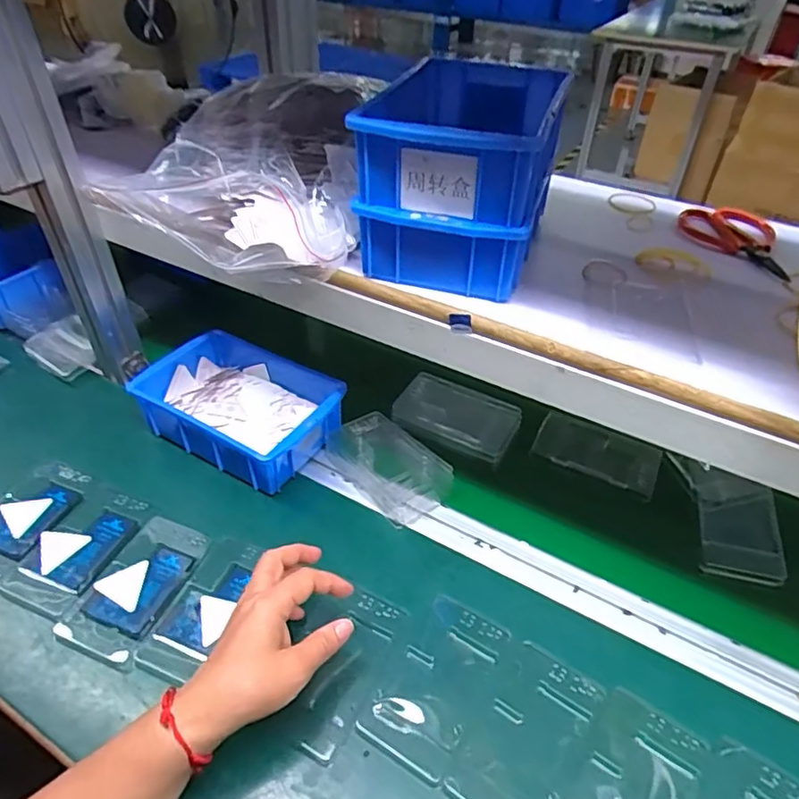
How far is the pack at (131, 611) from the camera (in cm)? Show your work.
Endpoints: (175, 522), (87, 655)
Physical span ≈ 14.0 cm
Apparent span = √((175 - 87)² + (655 - 522)²) = 159 px
Focal length ≈ 590 px
Distance from the camera = focal length · physical span / apparent span = 590 · 14.0 / 159 = 51.9 cm
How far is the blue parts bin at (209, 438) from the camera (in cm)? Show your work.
Endpoints: (153, 363), (317, 452)
Physical span ≈ 20.6 cm
Apparent span = √((317 - 153)² + (452 - 363)²) = 187 px
Distance from the camera = focal length · physical span / apparent span = 590 · 20.6 / 187 = 65.0 cm
